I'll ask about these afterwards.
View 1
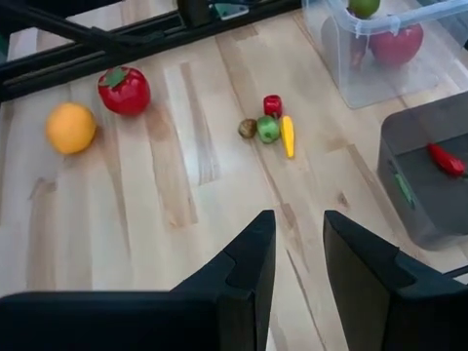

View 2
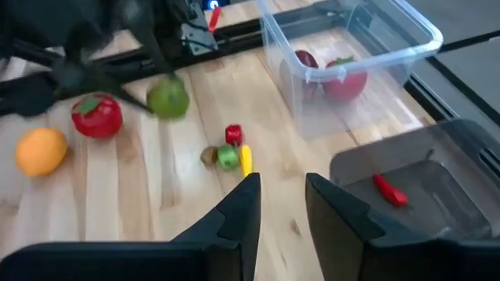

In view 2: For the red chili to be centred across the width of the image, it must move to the left.
